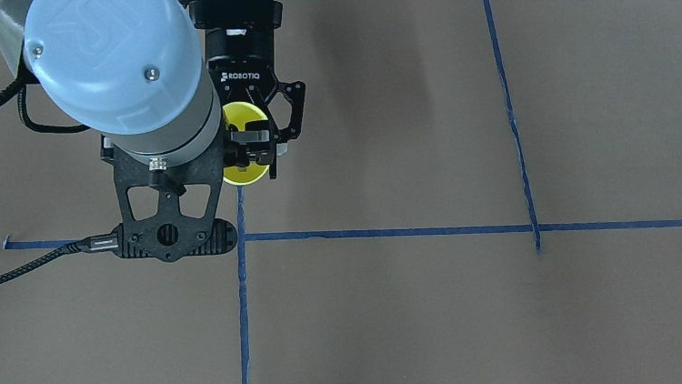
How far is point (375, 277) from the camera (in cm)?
81.7
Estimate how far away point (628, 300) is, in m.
0.82
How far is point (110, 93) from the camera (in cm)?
28.5
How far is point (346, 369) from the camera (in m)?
0.77
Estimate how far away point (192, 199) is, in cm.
85.3
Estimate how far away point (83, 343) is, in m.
0.77
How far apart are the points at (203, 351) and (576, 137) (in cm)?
61.0
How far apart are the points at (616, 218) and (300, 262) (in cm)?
44.6
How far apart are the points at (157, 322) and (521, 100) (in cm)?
60.9
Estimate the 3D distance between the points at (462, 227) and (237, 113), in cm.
37.0
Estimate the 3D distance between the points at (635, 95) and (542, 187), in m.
0.23
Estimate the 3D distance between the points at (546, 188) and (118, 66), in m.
0.75
